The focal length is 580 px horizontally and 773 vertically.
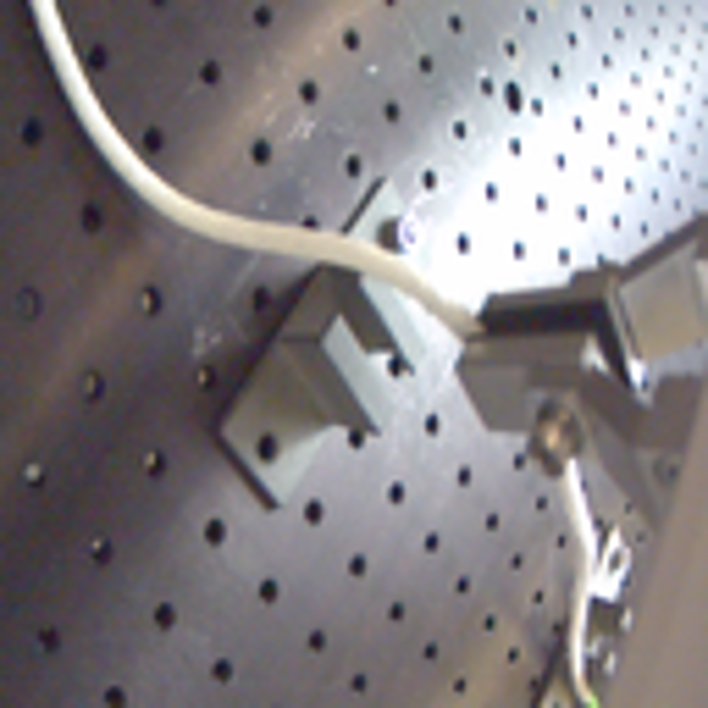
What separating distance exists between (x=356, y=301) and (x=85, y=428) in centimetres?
8.6

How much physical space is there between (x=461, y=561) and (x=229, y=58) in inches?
6.89

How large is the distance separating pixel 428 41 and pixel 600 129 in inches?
4.97

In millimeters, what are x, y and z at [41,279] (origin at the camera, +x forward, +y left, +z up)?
(147, 89, 17)

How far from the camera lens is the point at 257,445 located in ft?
0.609

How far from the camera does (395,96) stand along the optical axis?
0.704 ft

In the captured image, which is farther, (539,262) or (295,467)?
(539,262)

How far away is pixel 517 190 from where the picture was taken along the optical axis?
0.255 metres

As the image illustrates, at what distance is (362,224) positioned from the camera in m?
0.199

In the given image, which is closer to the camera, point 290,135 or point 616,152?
point 290,135

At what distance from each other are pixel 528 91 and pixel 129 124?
0.603ft

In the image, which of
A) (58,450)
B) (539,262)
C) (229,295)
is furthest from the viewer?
(539,262)

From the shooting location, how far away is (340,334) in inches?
6.69

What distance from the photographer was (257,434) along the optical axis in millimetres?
181

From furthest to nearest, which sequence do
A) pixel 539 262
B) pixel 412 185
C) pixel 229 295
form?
pixel 539 262 > pixel 412 185 > pixel 229 295

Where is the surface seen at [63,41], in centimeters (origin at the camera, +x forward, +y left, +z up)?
(14.1, 8.3, 6.7)

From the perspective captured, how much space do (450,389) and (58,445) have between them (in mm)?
149

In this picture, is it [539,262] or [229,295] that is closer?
[229,295]

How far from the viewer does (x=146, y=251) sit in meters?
0.164

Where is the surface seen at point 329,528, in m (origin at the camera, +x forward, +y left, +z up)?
(0.203, 0.011, -0.045)

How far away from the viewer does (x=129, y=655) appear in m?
0.163

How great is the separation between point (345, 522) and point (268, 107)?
0.368 feet

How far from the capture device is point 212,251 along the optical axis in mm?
176
